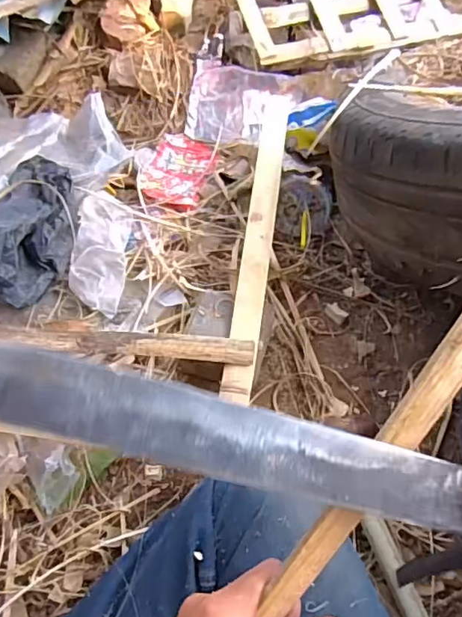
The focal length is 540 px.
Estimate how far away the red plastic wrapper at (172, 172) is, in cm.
87.1
